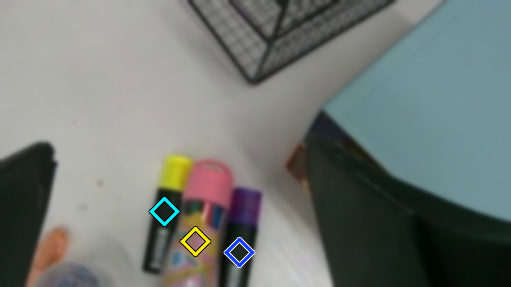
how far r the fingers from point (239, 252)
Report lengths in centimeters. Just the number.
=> 25.2
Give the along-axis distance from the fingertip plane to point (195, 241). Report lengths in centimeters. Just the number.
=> 5.3
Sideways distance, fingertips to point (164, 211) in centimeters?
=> left: 2.1
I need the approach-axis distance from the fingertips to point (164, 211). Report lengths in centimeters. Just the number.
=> 8.8
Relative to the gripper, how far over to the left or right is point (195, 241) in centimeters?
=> right: 0.6
